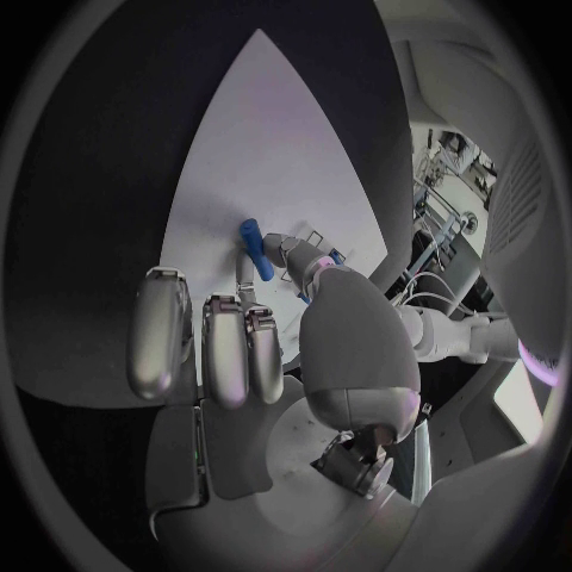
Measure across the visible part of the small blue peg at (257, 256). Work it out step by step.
Real size ~ 5.2 cm
Opposite edges: (245, 221), (266, 280)
Size in the image = sqrt((266 - 245)**2 + (280 - 221)**2) = 63 px
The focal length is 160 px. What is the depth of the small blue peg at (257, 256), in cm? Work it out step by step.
Depth = focal length * real size / size in the image = 160 * 5.2 / 63 = 13.2 cm
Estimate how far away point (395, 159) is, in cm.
15.3
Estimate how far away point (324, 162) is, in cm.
12.1
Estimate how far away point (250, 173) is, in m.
0.100
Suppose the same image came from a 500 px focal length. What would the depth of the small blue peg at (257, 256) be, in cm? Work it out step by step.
Depth = focal length * real size / size in the image = 500 * 5.2 / 63 = 41.3 cm
